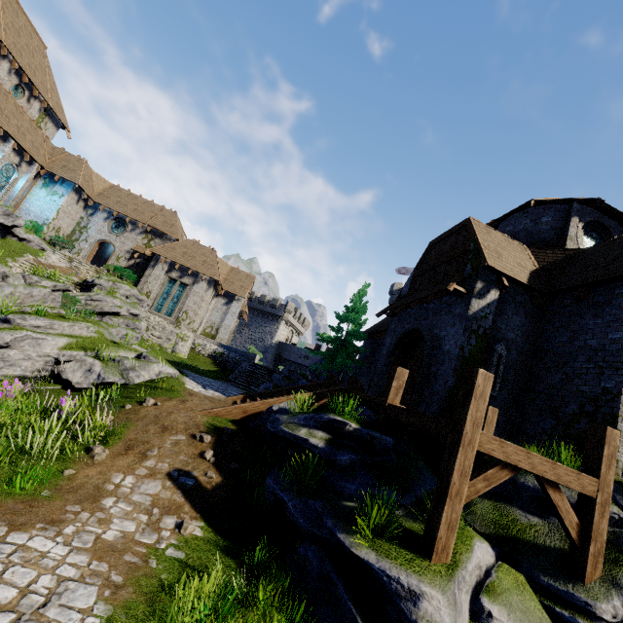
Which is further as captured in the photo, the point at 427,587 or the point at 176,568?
the point at 176,568

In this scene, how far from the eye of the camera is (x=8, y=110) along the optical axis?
24.0 meters

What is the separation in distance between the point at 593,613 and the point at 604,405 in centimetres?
549

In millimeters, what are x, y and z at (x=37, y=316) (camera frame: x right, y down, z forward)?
(-10130, 198, 11516)

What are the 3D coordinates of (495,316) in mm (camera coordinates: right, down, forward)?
(6806, 198, 11492)

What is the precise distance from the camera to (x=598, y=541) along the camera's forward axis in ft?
18.5

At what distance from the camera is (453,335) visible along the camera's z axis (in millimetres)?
11320

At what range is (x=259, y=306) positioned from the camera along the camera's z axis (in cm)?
5556

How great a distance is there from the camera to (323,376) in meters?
24.4

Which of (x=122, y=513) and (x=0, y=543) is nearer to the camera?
(x=0, y=543)

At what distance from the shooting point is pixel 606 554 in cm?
580

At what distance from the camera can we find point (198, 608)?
4.36 m

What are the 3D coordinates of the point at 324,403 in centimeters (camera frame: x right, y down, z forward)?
(46, 323, 1093)

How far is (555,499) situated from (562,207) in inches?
559

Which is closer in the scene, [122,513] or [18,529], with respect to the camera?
[18,529]

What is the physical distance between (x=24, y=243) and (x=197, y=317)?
13.6m

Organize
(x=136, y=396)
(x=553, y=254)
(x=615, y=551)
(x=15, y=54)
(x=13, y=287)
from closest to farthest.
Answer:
(x=615, y=551)
(x=136, y=396)
(x=13, y=287)
(x=553, y=254)
(x=15, y=54)

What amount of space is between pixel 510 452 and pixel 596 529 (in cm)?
219

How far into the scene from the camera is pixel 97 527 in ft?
18.0

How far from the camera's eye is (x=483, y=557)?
562 cm

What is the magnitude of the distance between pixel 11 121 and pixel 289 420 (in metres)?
33.0

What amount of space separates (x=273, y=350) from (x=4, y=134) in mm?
38983

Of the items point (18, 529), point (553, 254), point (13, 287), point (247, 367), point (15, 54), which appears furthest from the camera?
point (15, 54)
